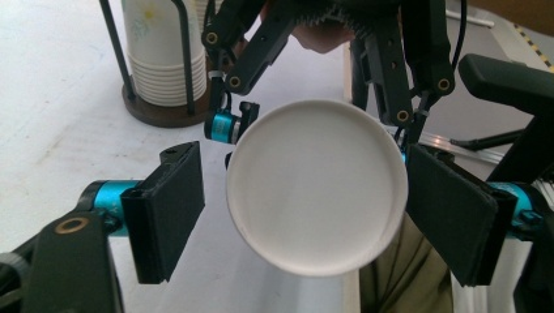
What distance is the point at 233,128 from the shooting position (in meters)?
0.142

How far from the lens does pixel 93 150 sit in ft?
0.829

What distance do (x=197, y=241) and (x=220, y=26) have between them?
0.153 metres

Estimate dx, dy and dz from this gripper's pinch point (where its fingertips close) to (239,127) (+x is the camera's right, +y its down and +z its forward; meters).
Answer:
(-0.028, -0.022, 0.029)

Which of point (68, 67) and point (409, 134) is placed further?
point (68, 67)

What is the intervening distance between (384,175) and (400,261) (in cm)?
28.9

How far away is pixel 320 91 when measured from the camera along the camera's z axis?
362 mm

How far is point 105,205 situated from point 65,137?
0.777 feet

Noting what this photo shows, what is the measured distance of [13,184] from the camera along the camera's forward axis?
0.222 meters

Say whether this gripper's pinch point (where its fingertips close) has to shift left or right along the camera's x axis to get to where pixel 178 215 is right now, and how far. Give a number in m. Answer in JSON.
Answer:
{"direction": "left", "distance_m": 0.039}

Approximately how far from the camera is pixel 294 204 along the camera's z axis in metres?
0.088

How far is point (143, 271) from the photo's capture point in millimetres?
74

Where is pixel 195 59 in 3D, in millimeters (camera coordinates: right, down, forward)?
(-77, -91, 265)

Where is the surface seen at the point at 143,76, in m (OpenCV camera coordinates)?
(-0.125, -0.075, 0.262)

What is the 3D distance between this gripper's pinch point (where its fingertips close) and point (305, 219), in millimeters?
28

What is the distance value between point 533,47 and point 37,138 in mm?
2790

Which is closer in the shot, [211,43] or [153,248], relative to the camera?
[153,248]

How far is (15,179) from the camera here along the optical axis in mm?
225

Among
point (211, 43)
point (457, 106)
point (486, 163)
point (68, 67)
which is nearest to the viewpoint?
point (211, 43)

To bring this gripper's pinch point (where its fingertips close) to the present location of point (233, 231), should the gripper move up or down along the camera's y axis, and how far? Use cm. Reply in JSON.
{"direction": "down", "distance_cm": 5.1}

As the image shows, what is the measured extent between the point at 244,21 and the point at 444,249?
0.396ft

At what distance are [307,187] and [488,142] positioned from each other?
1454 mm

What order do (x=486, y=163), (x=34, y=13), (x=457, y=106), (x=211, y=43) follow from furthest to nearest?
(x=457, y=106), (x=486, y=163), (x=34, y=13), (x=211, y=43)

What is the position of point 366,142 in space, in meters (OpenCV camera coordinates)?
(0.028, -0.004, 0.088)

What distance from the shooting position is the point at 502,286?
0.249m

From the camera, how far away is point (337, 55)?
433 millimetres

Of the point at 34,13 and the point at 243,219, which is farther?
the point at 34,13
